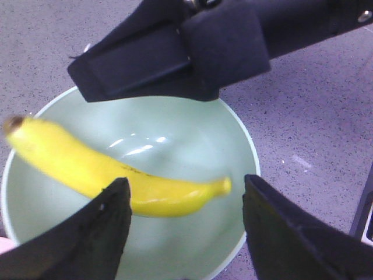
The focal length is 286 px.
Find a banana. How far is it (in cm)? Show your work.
Pixel: (88, 166)
Edge pixels: (7, 140), (206, 203)
Size in the image = sqrt((206 - 7)^2 + (203 - 140)^2) = 209 px
True size ≈ 15.7 cm
Depth = focal length * true size / size in the image = 286 * 15.7 / 209 = 21.5 cm
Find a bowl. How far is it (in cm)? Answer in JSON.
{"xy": [175, 129], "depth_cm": 31.6}
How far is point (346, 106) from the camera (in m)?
0.423
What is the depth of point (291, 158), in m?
0.365
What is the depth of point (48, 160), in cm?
22.2
